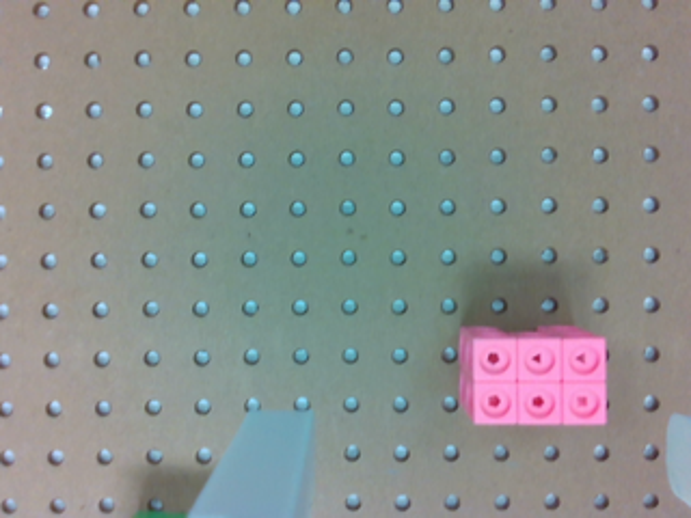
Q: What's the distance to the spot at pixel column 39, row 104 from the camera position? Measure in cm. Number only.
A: 33.5
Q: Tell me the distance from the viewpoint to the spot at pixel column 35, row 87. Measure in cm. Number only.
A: 33.5
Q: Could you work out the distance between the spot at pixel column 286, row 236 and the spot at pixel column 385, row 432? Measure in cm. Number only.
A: 11.3
